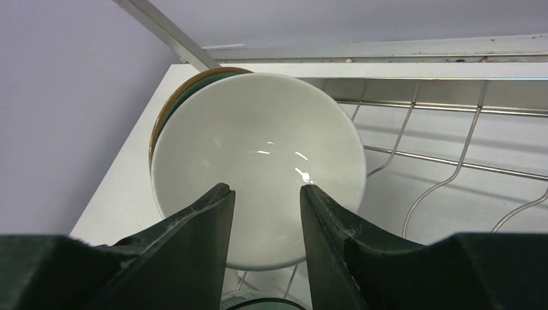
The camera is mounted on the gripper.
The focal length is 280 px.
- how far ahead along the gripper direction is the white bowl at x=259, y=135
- Approximately 1.8in.
